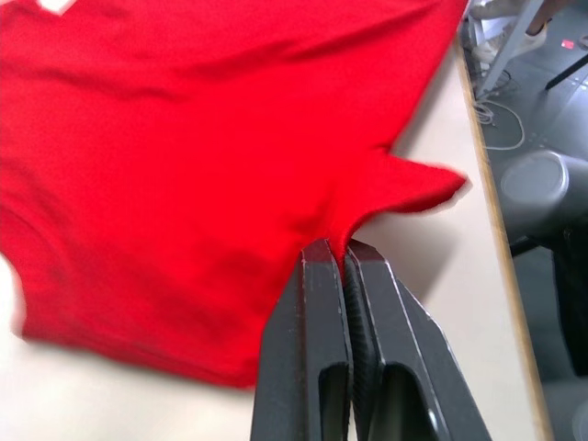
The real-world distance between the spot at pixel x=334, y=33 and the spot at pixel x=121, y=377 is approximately 246 millimeters.
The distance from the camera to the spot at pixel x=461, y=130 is 241 millimeters.
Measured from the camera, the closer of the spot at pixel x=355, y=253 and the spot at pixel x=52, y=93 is the spot at pixel x=355, y=253.
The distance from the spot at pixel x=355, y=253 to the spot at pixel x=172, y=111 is 192 millimeters.
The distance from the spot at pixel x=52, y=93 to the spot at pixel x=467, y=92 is 293 millimeters.
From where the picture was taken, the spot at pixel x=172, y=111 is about 230 millimeters away.
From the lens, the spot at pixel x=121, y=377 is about 147 millimeters away.
